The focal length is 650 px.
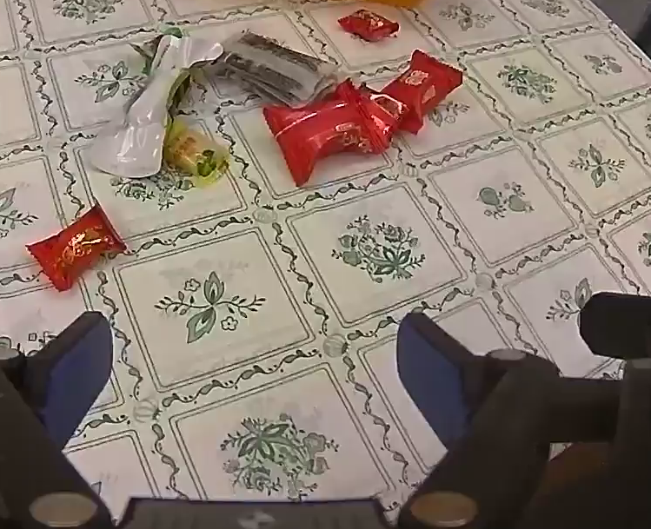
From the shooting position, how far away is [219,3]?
0.464m

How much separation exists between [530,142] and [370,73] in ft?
0.421

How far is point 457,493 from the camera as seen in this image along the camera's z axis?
69mm

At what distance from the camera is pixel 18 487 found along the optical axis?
6.4 cm

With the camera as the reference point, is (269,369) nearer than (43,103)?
Yes

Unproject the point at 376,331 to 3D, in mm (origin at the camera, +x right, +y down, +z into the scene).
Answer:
(28, 36, 348)

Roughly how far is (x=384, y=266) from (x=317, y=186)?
2.57 inches

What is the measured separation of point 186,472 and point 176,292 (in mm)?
97

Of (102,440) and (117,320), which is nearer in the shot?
(102,440)

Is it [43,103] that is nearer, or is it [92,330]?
[92,330]

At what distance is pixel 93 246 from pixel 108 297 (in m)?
0.028

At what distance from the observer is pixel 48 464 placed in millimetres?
69

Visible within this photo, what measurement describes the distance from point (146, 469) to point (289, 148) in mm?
202

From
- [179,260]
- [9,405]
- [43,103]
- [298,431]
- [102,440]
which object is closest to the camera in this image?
[9,405]

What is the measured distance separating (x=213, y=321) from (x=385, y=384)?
0.310 feet

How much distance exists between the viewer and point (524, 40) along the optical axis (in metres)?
0.523

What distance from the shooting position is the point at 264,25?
0.461 metres

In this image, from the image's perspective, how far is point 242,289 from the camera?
13.56 inches

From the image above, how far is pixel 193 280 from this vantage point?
340 mm

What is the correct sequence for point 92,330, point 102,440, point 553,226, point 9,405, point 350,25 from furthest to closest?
point 350,25 → point 553,226 → point 102,440 → point 92,330 → point 9,405

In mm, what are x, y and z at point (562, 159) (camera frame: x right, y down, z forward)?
(176, -72, 451)

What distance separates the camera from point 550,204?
16.68 inches

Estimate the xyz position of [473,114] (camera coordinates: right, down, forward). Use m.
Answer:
(0.109, -0.107, 0.456)
